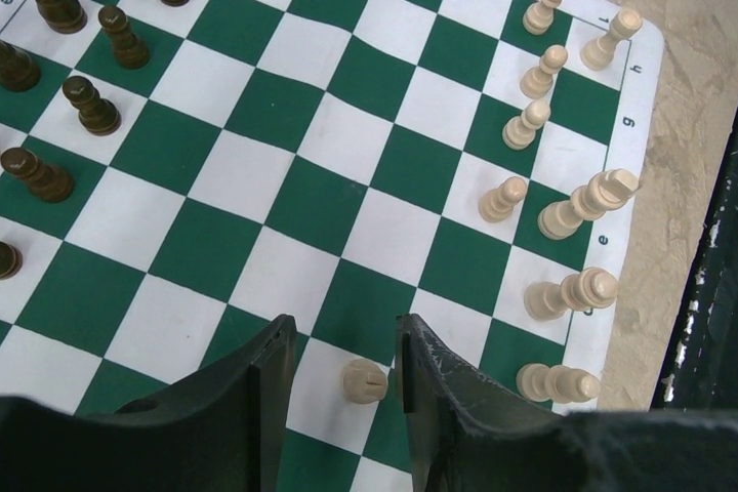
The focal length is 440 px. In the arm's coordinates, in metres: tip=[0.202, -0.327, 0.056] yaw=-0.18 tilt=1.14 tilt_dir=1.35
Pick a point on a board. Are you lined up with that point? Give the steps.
Board: at (299, 163)
Spot straight below the gripper: (345, 338)
Error right in the picture ~ -0.024 m
Error up in the picture ~ 0.079 m
Picture right, in the arm's axes = (cos(yaw), sin(yaw)) = (cos(-0.18), sin(-0.18)) = (0.984, -0.179)
Picture up, in the arm's axes = (-sin(yaw), cos(yaw)) = (0.179, 0.984)
Move = error right * picture right + error up * picture up = -0.024 * (0.984, -0.179) + 0.079 * (0.179, 0.984) = (-0.009, 0.082) m
Goal = tip + move = (0.202, -0.327) + (-0.009, 0.082) = (0.193, -0.245) m
Distance to move = sqrt((-0.009)**2 + 0.082**2) = 0.082 m
Lined up (within 0.02 m)? 0.082 >= 0.02, so no
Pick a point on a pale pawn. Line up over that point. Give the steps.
Pale pawn: at (502, 199)
Spot straight below the gripper: (345, 338)
Error right in the picture ~ 0.067 m
Error up in the picture ~ 0.059 m
Picture right, in the arm's axes = (cos(yaw), sin(yaw)) = (cos(-0.18), sin(-0.18)) = (0.984, -0.179)
Picture up, in the arm's axes = (-sin(yaw), cos(yaw)) = (0.179, 0.984)
Move = error right * picture right + error up * picture up = 0.067 * (0.984, -0.179) + 0.059 * (0.179, 0.984) = (0.076, 0.046) m
Goal = tip + move = (0.202, -0.327) + (0.076, 0.046) = (0.278, -0.281) m
Distance to move = sqrt(0.076**2 + 0.046**2) = 0.089 m
Already lined up (within 0.02 m)? 0.089 >= 0.02, so no
